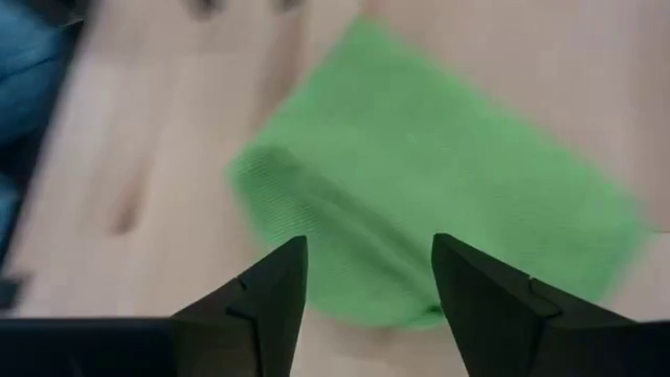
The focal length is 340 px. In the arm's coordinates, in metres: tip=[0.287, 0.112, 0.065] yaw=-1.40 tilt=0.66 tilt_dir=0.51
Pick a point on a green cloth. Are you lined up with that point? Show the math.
Green cloth: at (387, 161)
Where the gripper would land if lowered straight down: (390, 259)
Error right in the picture ≈ 0.000 m
Error up in the picture ≈ 0.055 m
Picture right, in the arm's axes = (cos(yaw), sin(yaw)) = (cos(-1.40), sin(-1.40)) = (0.170, -0.985)
Picture up, in the arm's axes = (-sin(yaw), cos(yaw)) = (0.985, 0.170)
Move = error right · picture right + error up · picture up = 0.000 · (0.170, -0.985) + 0.055 · (0.985, 0.170) = (0.054, 0.009) m
New position = tip + move = (0.287, 0.112) + (0.054, 0.009) = (0.341, 0.121) m
Length of the move = √(0.054² + 0.009²) = 0.055 m
Lined up (within 0.02 m)? 0.055 ≥ 0.02, so no
